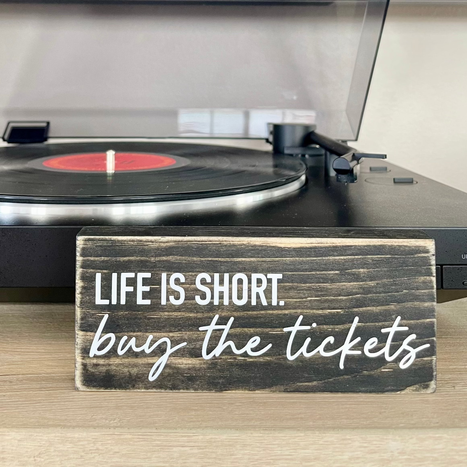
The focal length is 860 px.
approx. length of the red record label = 10.3 cm.
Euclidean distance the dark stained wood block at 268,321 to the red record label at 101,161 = 26.2 cm.
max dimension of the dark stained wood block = 19.0 cm.
